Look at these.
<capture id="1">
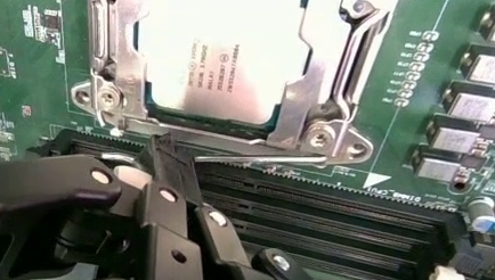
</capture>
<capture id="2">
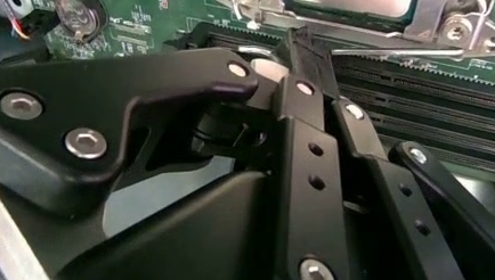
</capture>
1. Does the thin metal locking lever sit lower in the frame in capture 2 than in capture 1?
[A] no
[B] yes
A
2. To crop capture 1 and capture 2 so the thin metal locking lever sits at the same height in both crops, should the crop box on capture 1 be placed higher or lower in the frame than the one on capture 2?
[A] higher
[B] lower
B
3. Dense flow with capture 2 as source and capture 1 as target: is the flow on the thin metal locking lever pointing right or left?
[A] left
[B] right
A
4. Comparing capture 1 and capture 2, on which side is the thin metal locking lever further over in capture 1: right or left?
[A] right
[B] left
B
